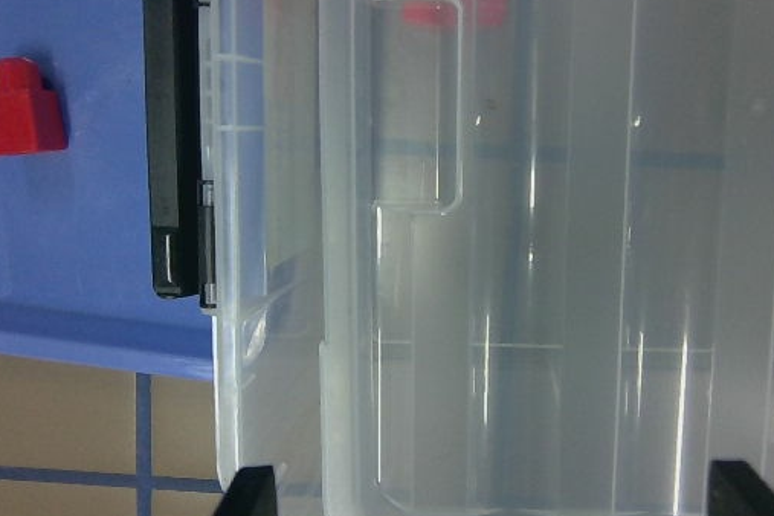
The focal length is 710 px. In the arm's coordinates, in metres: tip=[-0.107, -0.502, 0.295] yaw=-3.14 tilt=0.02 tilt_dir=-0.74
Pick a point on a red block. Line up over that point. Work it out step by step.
Red block: pixel (23, 115)
Where the gripper would land: (461, 267)
Error right in the image ~ -0.257 m
Error up in the image ~ 0.099 m
Image right, in the arm's axes = (cos(yaw), sin(yaw)) = (cos(-3.14), sin(-3.14)) = (-1.000, -0.002)
Image up, in the arm's axes = (-sin(yaw), cos(yaw)) = (0.002, -1.000)
Move = error right * image right + error up * image up = -0.257 * (-1.000, -0.002) + 0.099 * (0.002, -1.000) = (0.257, -0.098) m
Target = tip + move = (-0.107, -0.502) + (0.257, -0.098) = (0.150, -0.600) m
Distance to move = sqrt(0.257**2 + (-0.098)**2) = 0.275 m
Lined up already (within 0.02 m)? 0.275 >= 0.02, so no
